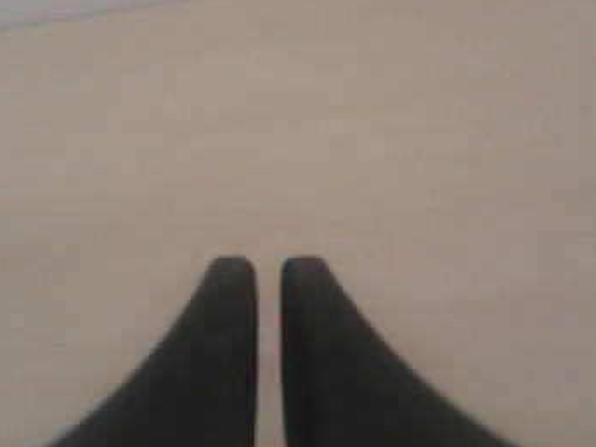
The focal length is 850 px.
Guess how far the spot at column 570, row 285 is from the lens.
366 mm
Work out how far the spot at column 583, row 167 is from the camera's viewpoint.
424 mm
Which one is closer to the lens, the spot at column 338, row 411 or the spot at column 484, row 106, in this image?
the spot at column 338, row 411
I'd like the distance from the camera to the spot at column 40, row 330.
398 mm
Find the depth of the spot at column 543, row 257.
381 mm
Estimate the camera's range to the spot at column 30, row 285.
423 mm
